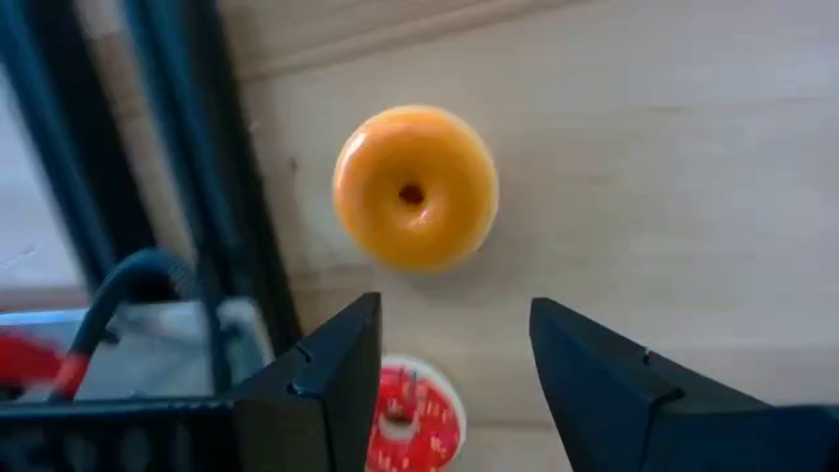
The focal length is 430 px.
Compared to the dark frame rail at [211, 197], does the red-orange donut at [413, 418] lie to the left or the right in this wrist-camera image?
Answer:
right
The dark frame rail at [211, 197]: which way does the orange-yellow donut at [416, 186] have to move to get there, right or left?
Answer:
left
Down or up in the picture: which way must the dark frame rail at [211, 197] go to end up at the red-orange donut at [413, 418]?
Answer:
down
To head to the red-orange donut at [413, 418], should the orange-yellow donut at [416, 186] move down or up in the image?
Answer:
down
